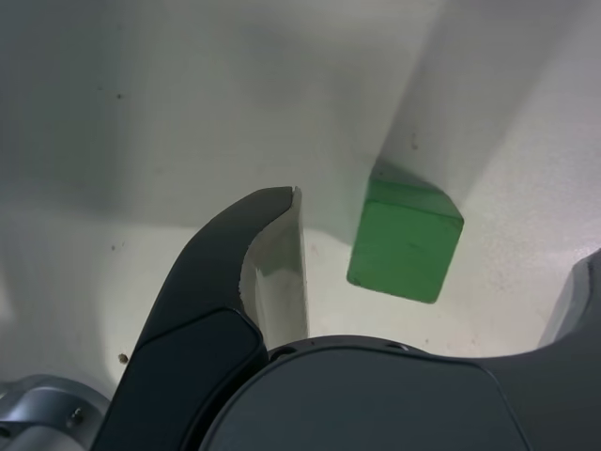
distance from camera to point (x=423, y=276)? about 158 millimetres
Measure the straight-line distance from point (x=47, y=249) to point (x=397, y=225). about 232 millimetres
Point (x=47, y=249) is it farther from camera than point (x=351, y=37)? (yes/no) yes
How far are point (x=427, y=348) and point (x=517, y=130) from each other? about 125 millimetres
